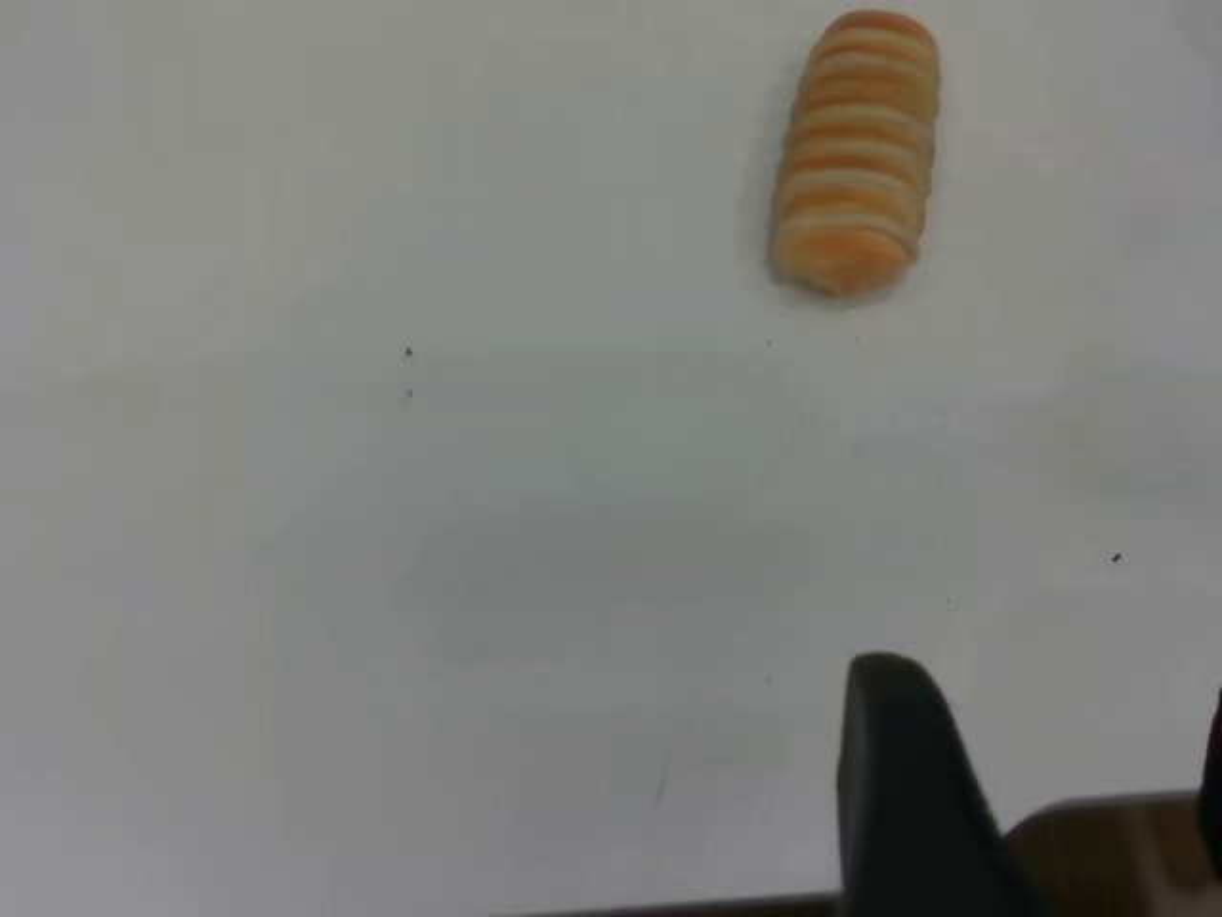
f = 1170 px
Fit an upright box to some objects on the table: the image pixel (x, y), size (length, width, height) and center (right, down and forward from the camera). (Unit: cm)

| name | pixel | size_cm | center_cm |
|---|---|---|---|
| orange bread roll | [856, 169] | [13.8, 6.3, 4.1] | [11.0, -13.4, 52.8] |

